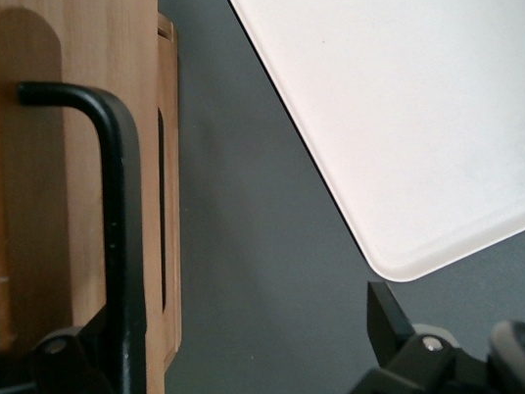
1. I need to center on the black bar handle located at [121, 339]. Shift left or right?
Left
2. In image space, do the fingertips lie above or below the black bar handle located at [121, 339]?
Above
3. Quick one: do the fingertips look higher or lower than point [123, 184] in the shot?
Lower
